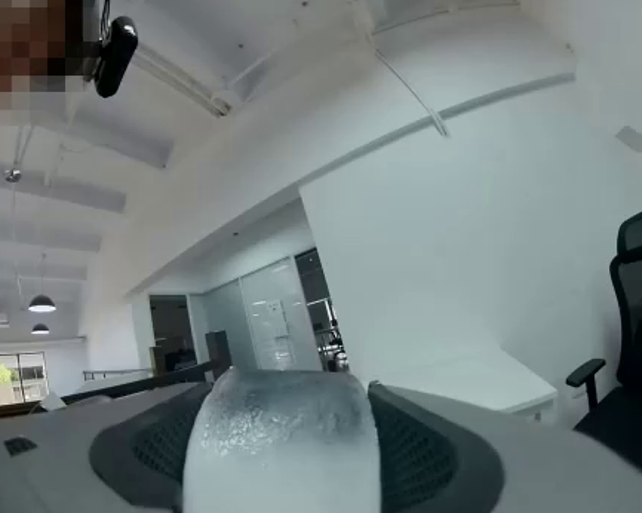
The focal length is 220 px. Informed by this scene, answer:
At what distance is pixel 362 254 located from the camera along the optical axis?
147.6 centimetres

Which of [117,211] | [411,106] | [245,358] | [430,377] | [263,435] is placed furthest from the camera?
[245,358]

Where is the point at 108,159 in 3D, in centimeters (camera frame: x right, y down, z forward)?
(-311.3, -156.6, 238.5)

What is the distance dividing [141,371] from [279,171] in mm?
4433

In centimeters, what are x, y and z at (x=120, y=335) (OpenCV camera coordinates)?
(-426.6, 165.1, 349.6)

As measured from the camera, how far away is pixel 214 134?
2.264 meters

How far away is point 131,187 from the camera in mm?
3084

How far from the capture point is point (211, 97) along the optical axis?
1885 mm

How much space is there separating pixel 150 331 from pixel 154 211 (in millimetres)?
2726

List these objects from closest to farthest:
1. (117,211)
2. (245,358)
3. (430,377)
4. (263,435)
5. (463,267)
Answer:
(263,435) → (430,377) → (463,267) → (117,211) → (245,358)

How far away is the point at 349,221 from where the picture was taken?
5.058ft

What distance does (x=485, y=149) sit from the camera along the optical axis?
122.0 cm

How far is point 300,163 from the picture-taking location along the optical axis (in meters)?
1.705

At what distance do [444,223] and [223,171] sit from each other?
201.6 centimetres

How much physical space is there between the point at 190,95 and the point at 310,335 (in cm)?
406.0

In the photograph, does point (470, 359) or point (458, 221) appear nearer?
point (470, 359)

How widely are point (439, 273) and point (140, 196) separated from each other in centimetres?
428.3

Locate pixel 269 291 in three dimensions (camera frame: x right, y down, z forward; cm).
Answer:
(-107.2, 72.0, 450.1)

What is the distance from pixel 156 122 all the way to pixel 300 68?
191.8 centimetres

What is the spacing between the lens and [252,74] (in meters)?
1.939

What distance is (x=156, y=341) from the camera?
12.883ft

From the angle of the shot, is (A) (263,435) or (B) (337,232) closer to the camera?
(A) (263,435)

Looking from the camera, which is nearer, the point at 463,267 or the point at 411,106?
the point at 463,267
